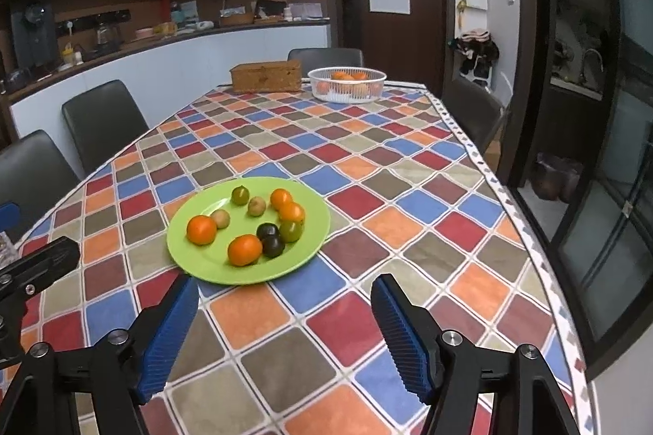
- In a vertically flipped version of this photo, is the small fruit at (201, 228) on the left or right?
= left
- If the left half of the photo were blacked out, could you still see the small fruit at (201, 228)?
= no
